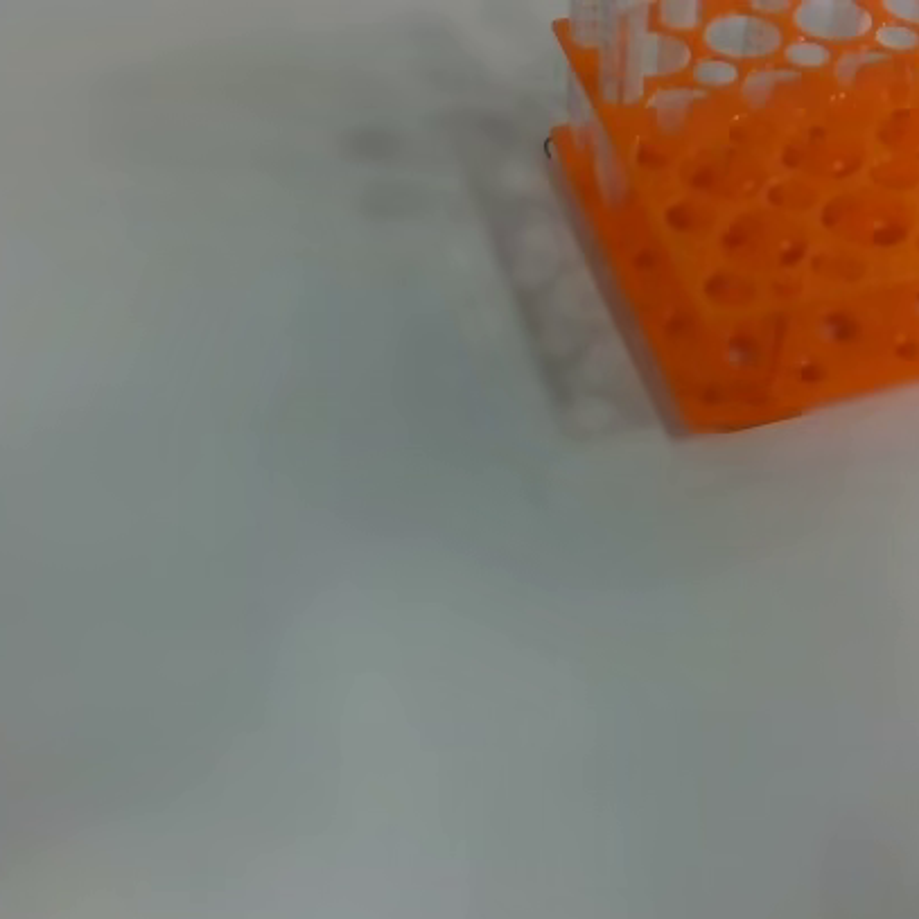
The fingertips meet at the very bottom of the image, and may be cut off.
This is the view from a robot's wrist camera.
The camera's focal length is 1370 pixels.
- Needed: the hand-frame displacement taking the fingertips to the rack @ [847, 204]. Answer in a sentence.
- To bring the fingertips to the rack @ [847, 204], the gripper must move 119 millimetres to the right, 8 millimetres up and 329 millimetres forward.
